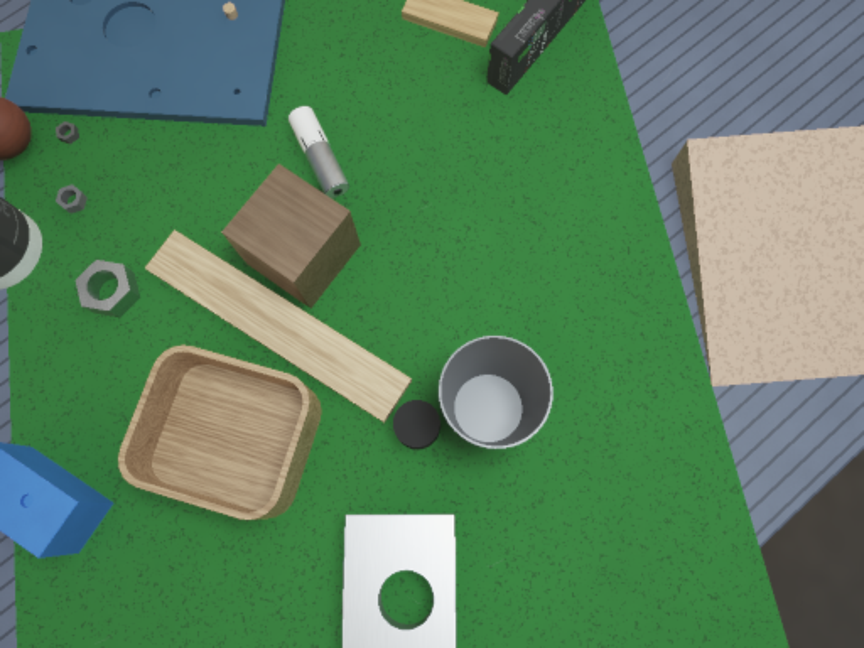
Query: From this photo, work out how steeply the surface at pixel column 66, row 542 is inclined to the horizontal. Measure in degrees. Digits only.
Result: 90
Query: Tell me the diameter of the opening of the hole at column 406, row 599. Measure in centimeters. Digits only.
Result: 3.2
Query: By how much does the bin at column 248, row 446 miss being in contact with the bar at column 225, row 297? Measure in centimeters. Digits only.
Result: 0.8
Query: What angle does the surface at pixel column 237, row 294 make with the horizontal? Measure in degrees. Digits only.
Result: 0
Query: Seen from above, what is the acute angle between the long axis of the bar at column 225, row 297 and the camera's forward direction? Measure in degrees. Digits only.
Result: 54
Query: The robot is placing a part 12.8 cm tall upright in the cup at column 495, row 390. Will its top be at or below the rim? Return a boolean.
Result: false
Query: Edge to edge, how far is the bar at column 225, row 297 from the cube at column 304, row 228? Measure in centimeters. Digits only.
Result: 0.5
